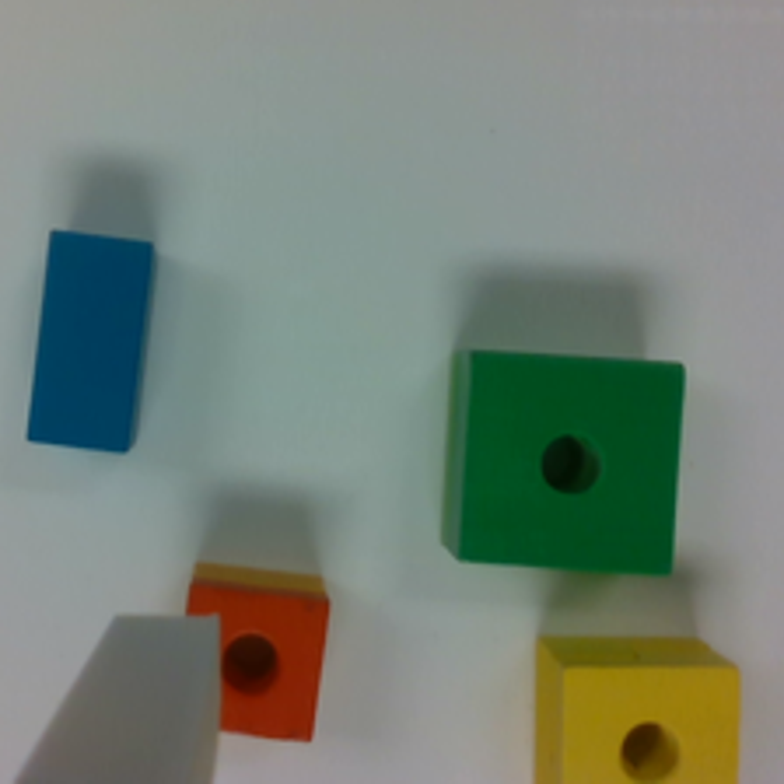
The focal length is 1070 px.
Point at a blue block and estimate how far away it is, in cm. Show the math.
Position in the image: (99, 278)
Edge pixels: (79, 447), (103, 238)
Apparent size = √((103 - 79)² + (447 - 238)²) = 210 px
Actual size ≈ 5.8 cm
Distance from the camera = focal length · actual size / apparent size = 1070 · 5.8 / 210 = 29.6 cm
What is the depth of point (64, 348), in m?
0.296
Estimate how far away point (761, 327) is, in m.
0.325
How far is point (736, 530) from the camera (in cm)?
32.6
